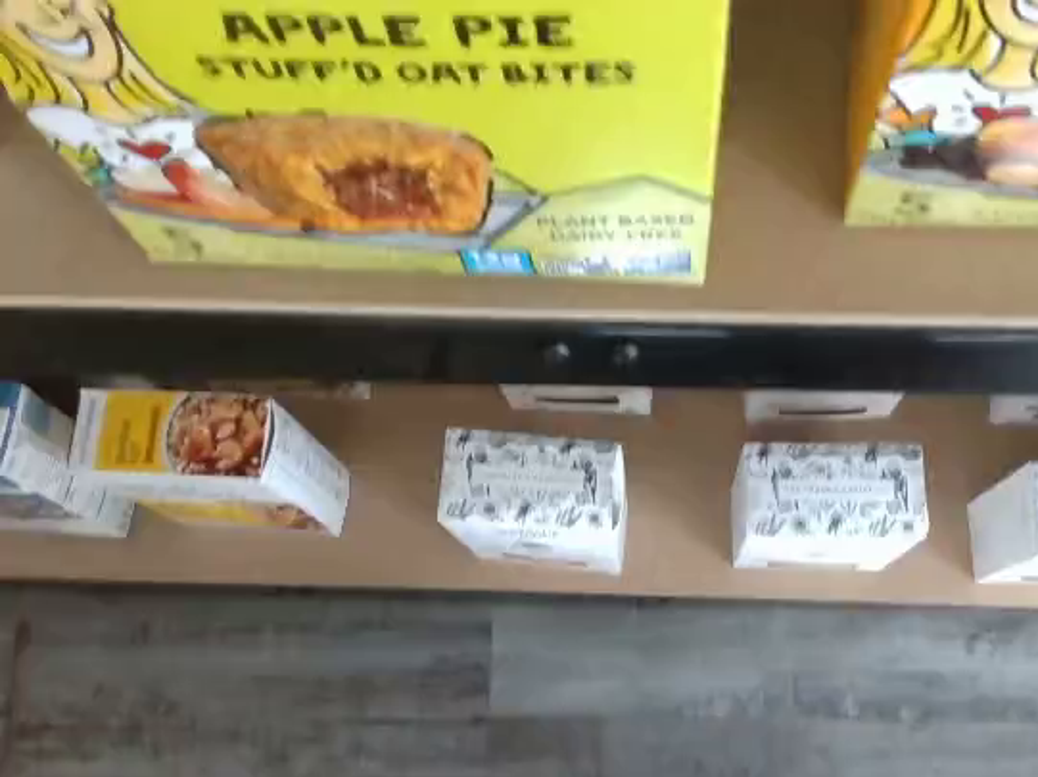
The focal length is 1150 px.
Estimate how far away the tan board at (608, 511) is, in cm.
97.6
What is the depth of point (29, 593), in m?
1.037
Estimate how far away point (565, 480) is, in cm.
78.2
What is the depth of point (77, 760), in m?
1.004
